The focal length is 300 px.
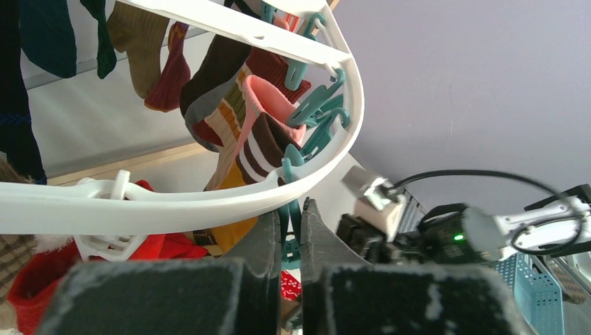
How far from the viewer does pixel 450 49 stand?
0.639 metres

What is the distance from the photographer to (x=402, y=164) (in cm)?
86.4

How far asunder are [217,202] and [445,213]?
29.2 cm

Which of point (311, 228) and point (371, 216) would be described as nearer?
point (311, 228)

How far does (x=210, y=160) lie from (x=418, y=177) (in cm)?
58.3

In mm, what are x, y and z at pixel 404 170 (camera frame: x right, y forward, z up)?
(314, 872, -5)

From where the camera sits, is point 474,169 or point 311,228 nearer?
point 311,228

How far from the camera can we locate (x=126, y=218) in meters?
0.104

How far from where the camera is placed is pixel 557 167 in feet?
2.172

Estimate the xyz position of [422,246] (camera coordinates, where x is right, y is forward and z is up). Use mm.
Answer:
(139, 331, -85)

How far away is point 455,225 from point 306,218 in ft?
0.823

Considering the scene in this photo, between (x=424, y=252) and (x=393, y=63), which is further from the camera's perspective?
(x=393, y=63)

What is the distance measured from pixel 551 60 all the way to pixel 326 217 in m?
0.545

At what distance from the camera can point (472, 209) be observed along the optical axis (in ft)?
1.021

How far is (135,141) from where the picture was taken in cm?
56.8

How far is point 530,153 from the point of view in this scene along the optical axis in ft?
2.206

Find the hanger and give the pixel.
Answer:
(210, 199)

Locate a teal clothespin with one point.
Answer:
(286, 233)

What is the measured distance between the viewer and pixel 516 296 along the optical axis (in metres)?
0.828
